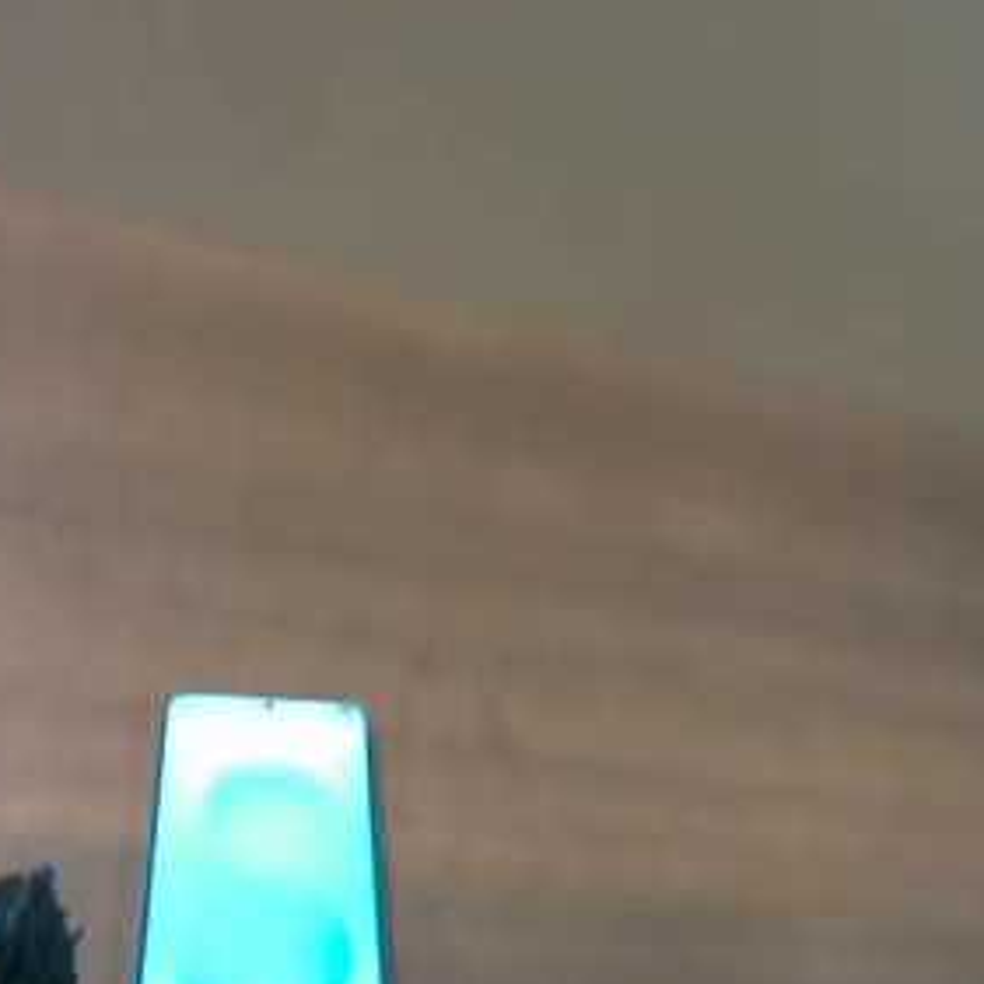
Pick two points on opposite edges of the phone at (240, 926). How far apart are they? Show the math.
Physical size ≈ 6.7 cm
Edge pixels: (145, 926), (379, 926)
Size in pixels = 379 - 145 = 234 px
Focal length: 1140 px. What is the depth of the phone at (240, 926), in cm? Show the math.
Distance from the camera = focal length * physical size / size in pixels = 1140 * 6.7 / 234 = 32.6 cm
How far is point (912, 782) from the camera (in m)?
0.495
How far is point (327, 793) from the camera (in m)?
0.378
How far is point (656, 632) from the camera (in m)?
0.510
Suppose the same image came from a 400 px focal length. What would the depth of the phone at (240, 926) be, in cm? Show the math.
Distance from the camera = focal length * physical size / size in pixels = 400 * 6.7 / 234 = 11.5 cm
